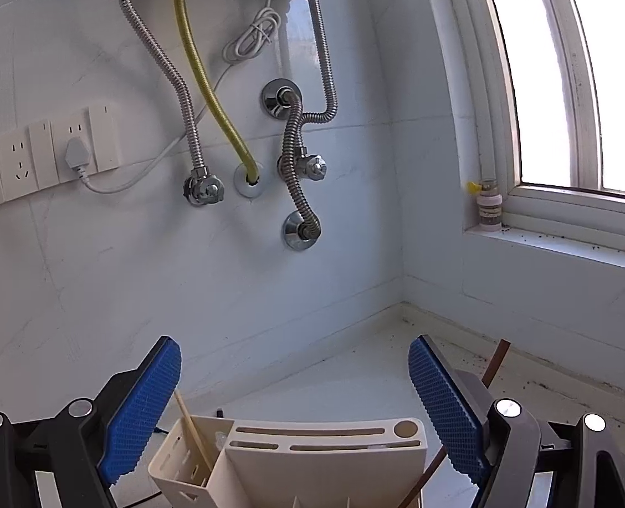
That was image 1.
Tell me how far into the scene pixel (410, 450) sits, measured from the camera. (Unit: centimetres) Maybe 21.1 cm.
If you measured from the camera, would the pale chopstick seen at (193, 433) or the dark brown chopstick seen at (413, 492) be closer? The dark brown chopstick is in front.
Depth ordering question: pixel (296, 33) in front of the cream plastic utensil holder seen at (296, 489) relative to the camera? no
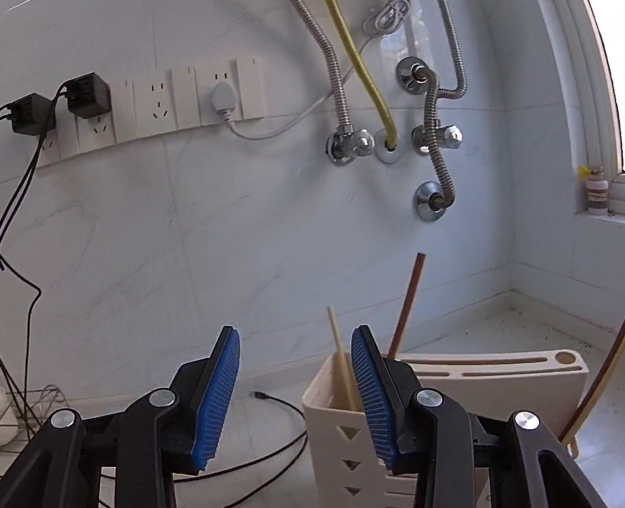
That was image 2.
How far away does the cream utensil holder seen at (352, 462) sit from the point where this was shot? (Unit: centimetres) I'd say 21.8 cm.
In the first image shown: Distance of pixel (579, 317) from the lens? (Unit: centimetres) Depth: 36.7 cm.
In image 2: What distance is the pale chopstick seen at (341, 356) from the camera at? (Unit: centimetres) I'd say 27.7 cm.
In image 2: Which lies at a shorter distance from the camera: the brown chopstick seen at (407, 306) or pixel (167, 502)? It's pixel (167, 502).
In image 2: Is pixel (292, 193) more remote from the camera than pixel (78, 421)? yes
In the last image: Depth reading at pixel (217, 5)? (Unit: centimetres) It's 37.4 cm away.
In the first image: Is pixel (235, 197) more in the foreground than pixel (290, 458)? no
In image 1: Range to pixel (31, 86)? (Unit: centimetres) I'd say 28.9 cm.
